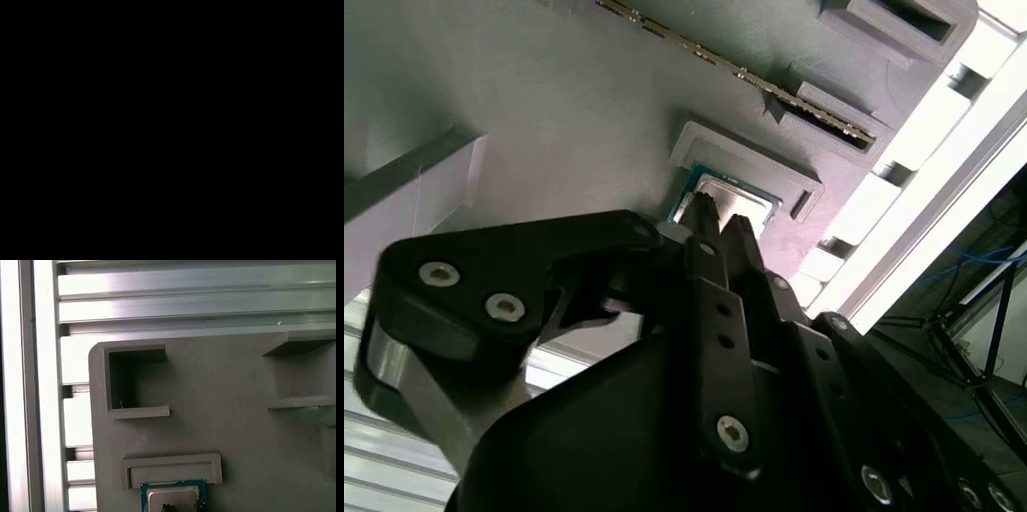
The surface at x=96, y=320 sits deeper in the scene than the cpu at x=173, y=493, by 0.03 m.
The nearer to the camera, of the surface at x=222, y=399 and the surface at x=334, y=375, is the surface at x=334, y=375.
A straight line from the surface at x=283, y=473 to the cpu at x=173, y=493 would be 0.07 m long.
